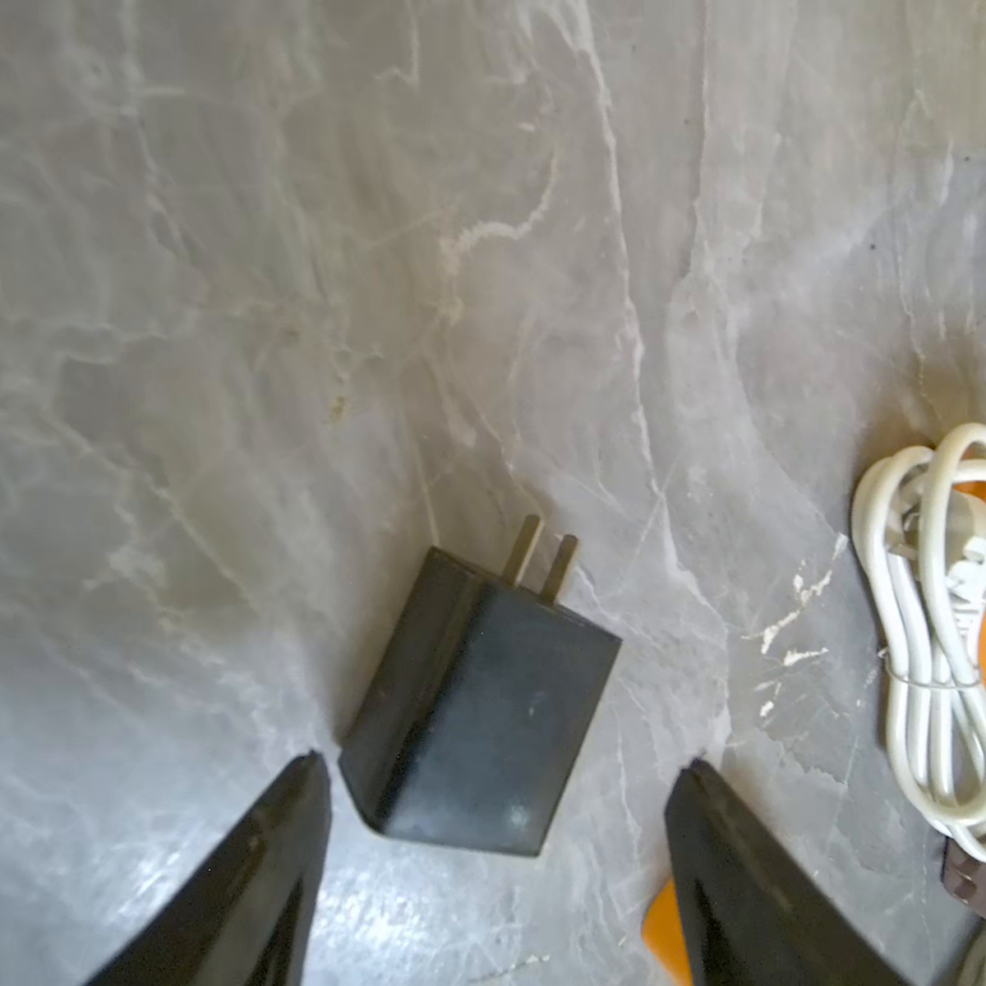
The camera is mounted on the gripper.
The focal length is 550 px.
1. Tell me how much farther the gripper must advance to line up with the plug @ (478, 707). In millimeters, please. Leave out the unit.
18
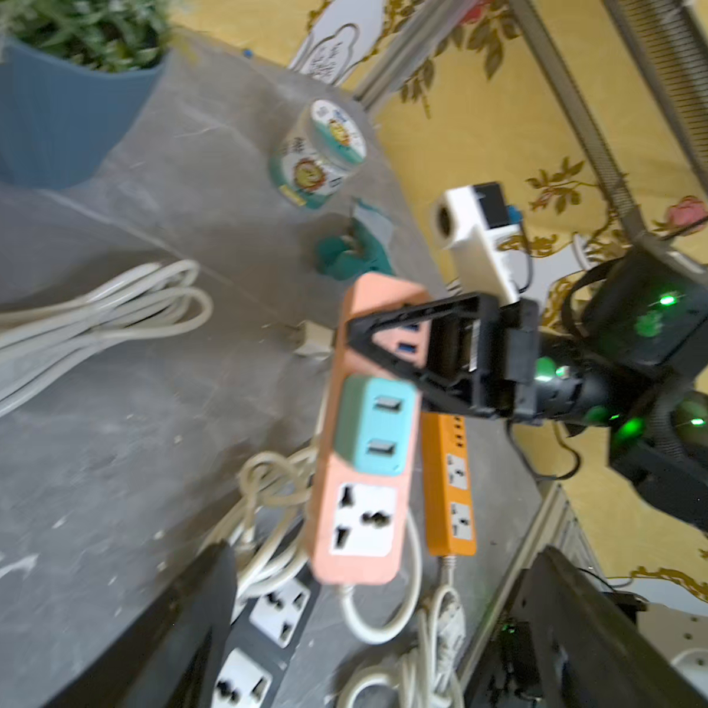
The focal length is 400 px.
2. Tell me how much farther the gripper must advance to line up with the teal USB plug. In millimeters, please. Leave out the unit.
89
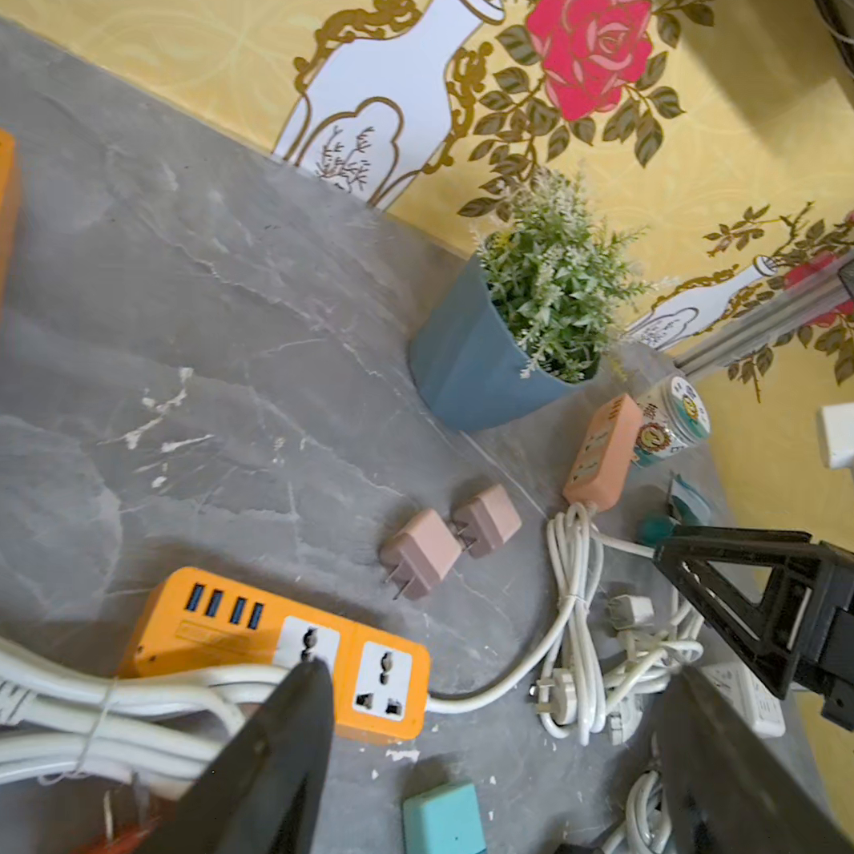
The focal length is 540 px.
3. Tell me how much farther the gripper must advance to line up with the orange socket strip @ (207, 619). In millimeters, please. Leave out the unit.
125
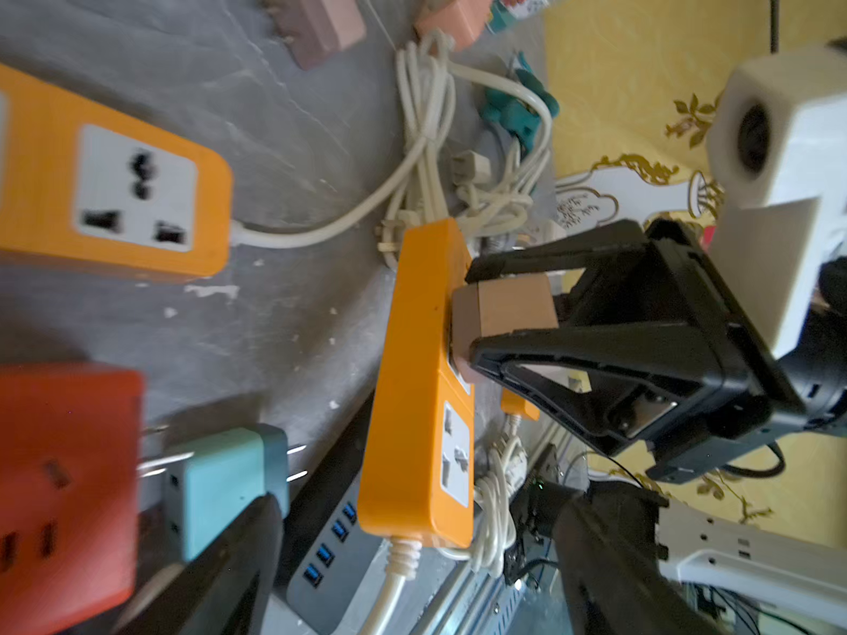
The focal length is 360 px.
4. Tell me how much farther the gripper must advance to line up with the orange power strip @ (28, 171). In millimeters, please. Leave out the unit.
49
